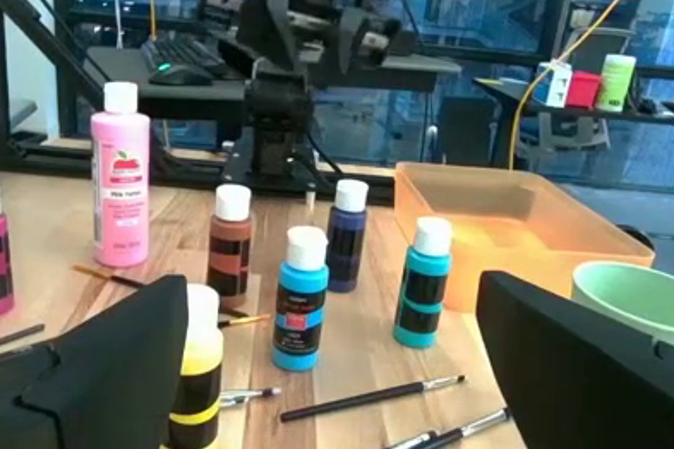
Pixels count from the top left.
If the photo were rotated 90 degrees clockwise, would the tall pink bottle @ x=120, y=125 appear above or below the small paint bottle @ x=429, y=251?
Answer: above
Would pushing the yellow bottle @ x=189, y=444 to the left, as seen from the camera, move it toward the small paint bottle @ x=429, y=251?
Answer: no
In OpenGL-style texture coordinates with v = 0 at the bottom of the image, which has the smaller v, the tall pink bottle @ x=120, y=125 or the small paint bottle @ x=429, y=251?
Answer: the small paint bottle
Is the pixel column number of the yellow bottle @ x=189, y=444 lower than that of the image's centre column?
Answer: yes
